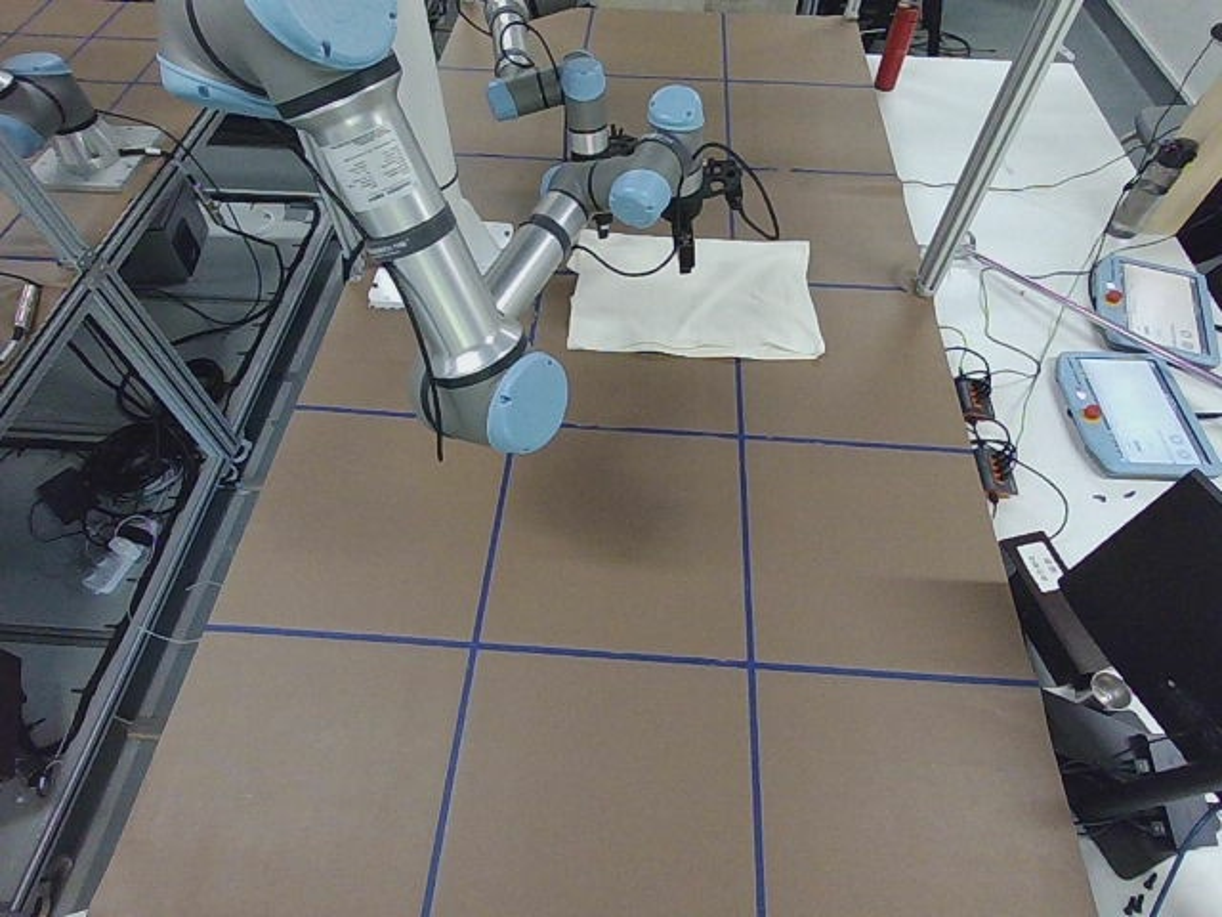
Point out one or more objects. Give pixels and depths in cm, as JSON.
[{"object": "aluminium side frame", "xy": [153, 377], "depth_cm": 177.8}, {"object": "white hook reacher stick", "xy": [970, 247], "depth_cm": 165.8}, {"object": "aluminium frame post", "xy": [1005, 130], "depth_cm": 113.4}, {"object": "red cylinder bottle", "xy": [904, 27], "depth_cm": 196.0}]
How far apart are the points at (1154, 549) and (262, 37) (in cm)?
106.8
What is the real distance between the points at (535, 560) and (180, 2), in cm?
78.3
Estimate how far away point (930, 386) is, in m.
1.300
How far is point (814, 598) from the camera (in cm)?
106.1
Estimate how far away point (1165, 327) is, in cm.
148.6
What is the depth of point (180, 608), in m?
1.920
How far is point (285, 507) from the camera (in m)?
1.149
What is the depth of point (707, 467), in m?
1.198
